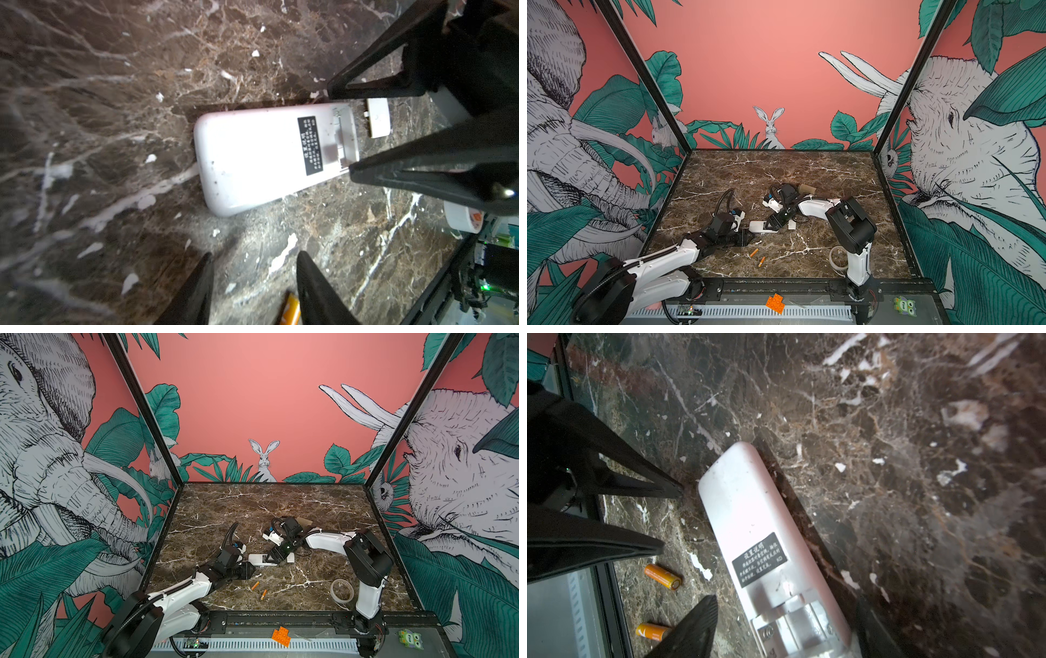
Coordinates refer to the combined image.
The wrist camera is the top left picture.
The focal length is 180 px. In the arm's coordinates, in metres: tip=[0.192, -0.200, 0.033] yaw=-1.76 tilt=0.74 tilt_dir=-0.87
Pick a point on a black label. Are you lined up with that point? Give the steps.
Black label: at (310, 144)
Going straight down, the gripper lands at: (233, 246)
Error right in the image ~ 0.048 m
Error up in the image ~ 0.061 m
Image right, in the arm's axes = (cos(yaw), sin(yaw)) = (cos(-1.76), sin(-1.76)) = (-0.188, -0.982)
Image up, in the arm's axes = (-sin(yaw), cos(yaw)) = (0.982, -0.188)
Move = error right * image right + error up * image up = 0.048 * (-0.188, -0.982) + 0.061 * (0.982, -0.188) = (0.051, -0.059) m
Target = tip + move = (0.192, -0.200) + (0.051, -0.059) = (0.243, -0.259) m
Length of the move = sqrt(0.051**2 + (-0.059)**2) = 0.078 m
Lined up (within 0.02 m)? 0.078 >= 0.02, so no
